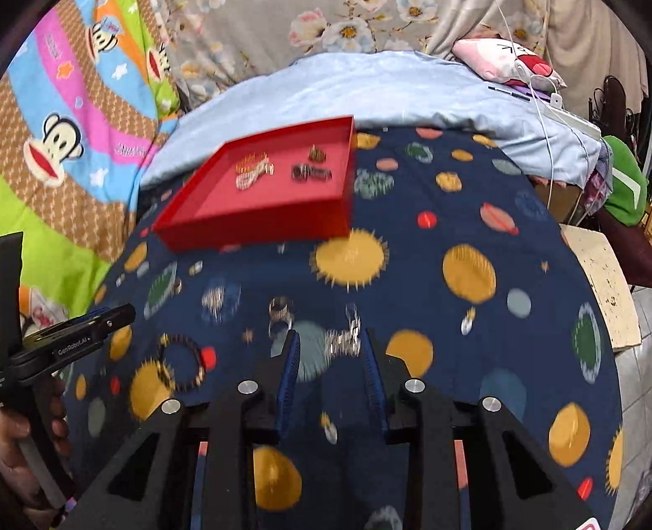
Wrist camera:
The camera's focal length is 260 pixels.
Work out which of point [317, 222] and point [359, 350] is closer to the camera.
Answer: point [359, 350]
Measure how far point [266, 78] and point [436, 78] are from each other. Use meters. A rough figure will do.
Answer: 0.71
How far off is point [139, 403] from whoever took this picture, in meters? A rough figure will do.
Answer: 0.18
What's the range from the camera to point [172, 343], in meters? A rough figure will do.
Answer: 0.22
